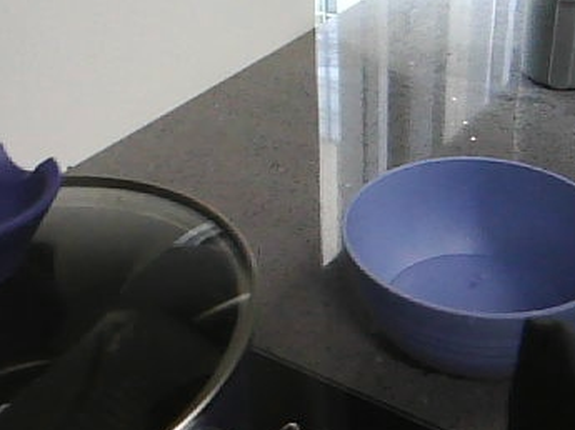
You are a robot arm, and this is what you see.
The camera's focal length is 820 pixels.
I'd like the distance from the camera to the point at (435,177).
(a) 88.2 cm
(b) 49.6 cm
(b) 49.6 cm
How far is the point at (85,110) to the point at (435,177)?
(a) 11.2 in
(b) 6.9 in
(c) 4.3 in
(a) 11.2 in
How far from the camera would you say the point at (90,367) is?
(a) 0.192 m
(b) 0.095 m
(b) 0.095 m
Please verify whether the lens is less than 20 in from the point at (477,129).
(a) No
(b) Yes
(a) No
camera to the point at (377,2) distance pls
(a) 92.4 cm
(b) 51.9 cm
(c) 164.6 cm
(a) 92.4 cm
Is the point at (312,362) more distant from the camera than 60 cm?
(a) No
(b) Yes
(a) No
